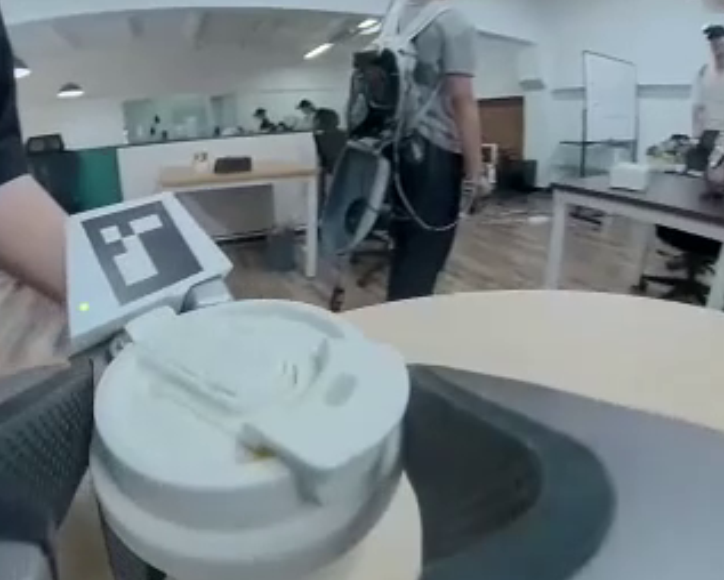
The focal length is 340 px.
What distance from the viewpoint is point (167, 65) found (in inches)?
109.78

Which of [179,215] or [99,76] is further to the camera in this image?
[99,76]

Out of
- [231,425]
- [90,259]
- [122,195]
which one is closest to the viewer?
[231,425]

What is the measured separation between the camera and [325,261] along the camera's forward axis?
2744 millimetres

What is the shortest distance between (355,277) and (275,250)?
63.6 centimetres

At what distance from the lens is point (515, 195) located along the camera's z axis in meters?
4.85

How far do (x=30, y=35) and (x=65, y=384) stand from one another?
406.9 cm

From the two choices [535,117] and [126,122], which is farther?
[535,117]

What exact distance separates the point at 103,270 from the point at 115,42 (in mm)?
4092

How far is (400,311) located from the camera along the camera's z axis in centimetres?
53.8

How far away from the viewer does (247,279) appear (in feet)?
7.73

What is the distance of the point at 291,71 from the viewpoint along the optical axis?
3592 mm

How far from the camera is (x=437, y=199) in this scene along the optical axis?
49.33 inches

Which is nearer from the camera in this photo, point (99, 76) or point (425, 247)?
point (425, 247)

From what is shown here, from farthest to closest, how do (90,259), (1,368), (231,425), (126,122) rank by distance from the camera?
(126,122) > (1,368) > (90,259) > (231,425)

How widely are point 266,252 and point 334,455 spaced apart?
9.339ft

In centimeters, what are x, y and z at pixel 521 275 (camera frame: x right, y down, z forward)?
(114.6, -7.2, 257.2)

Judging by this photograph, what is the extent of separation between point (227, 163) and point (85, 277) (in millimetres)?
2116

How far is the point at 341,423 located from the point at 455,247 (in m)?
3.14

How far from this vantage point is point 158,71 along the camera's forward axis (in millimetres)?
2773

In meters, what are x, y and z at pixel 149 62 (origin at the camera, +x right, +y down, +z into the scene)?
(-2.178, -2.410, 2.666)

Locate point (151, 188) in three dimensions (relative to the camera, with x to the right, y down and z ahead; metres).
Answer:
(-1.726, -0.800, 2.420)

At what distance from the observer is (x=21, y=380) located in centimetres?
5.3
